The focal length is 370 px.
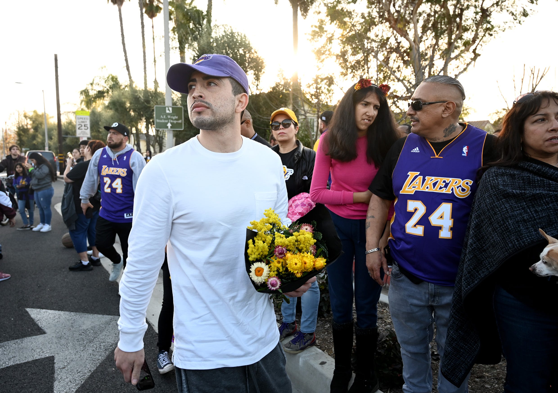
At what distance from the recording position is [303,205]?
10.9 feet

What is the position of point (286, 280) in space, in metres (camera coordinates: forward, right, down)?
(1.69, 0.03, 0.39)

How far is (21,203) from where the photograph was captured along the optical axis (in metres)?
10.2

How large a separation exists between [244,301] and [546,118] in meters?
1.79

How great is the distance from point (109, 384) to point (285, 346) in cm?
162

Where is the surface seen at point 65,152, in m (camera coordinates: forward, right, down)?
(45.25, -26.42, -5.40)

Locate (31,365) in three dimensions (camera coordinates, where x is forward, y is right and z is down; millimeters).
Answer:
(3533, -2392, 1641)

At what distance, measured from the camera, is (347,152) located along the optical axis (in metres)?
2.80

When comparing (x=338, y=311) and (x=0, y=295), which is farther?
(x=0, y=295)

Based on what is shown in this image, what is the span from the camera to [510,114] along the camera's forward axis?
203cm

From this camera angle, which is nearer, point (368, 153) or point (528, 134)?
point (528, 134)

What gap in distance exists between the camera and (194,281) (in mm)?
1722

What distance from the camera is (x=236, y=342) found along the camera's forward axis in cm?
172

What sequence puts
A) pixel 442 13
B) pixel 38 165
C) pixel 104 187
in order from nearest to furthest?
pixel 104 187 → pixel 38 165 → pixel 442 13

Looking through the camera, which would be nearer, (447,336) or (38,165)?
(447,336)

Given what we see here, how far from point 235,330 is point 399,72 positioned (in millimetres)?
11763

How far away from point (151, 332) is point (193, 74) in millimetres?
3354

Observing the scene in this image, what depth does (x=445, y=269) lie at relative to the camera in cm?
215

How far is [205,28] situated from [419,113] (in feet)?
74.6

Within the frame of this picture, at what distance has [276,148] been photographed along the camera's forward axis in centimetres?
402

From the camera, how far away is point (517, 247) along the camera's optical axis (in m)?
1.71

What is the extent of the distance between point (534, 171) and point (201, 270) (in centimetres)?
171

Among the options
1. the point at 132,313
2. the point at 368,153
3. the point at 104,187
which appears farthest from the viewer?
the point at 104,187
